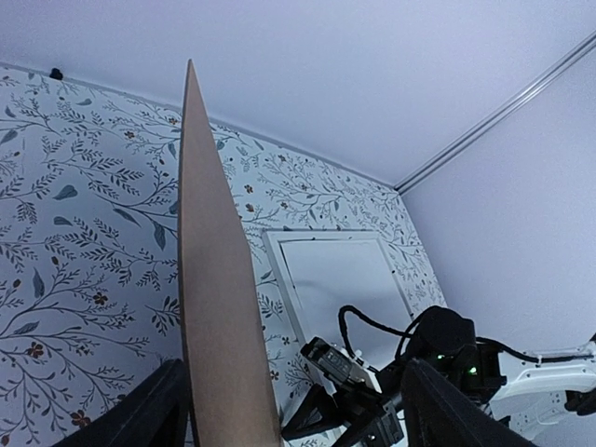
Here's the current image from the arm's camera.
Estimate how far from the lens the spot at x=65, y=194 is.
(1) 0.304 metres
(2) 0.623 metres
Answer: (1) 0.304 metres
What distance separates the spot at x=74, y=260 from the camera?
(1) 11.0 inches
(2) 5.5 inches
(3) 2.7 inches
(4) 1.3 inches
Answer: (1) 11.0 inches
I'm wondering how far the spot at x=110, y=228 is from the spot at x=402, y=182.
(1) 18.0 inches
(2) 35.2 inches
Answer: (2) 35.2 inches
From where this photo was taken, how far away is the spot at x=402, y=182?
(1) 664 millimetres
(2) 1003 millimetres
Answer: (2) 1003 millimetres
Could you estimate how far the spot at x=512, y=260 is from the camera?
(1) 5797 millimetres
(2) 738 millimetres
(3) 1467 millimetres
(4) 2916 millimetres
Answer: (2) 738 millimetres
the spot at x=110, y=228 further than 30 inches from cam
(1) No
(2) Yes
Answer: (1) No
